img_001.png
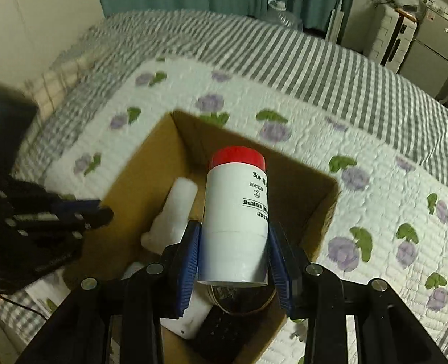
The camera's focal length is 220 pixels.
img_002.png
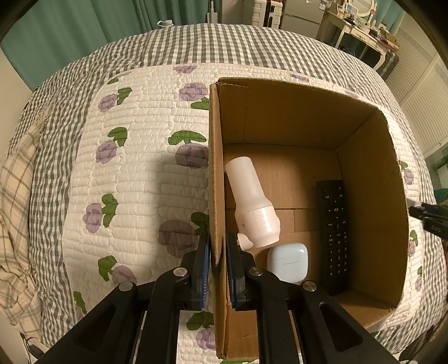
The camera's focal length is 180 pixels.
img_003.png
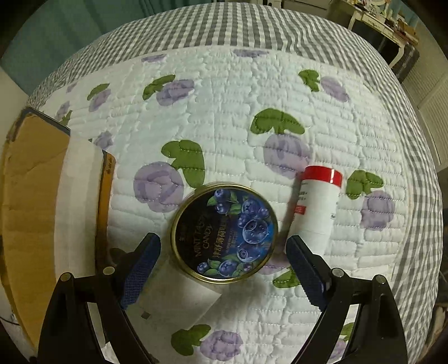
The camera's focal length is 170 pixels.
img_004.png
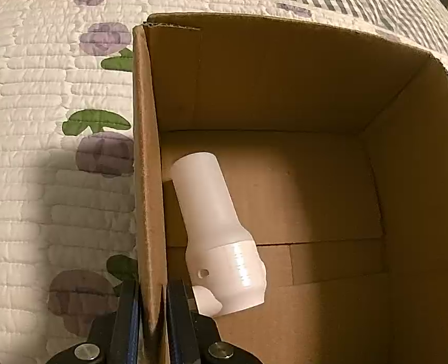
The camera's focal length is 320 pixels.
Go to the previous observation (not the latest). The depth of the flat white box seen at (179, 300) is 4.6 inches.
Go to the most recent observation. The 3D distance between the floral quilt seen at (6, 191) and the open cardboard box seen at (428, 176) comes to 11.4 inches.
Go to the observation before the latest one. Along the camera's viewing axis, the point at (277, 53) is 6.6 inches out.
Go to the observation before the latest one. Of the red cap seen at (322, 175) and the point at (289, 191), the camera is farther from the point at (289, 191).
